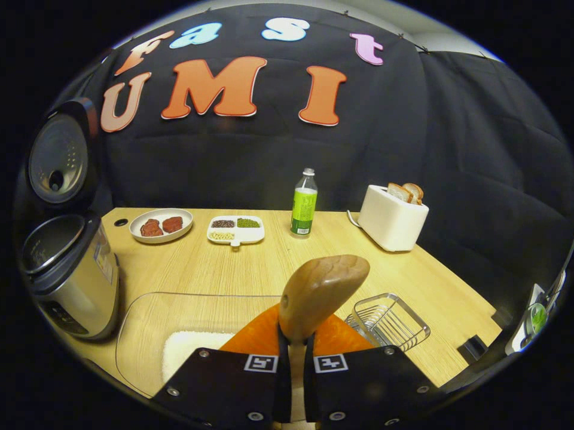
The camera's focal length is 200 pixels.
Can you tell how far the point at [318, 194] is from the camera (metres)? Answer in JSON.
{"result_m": 0.781}
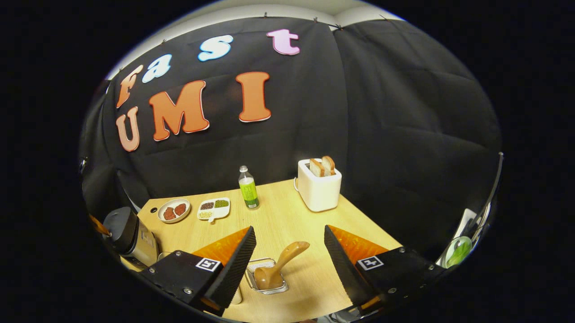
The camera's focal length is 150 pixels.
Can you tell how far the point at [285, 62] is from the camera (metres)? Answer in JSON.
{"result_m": 0.596}
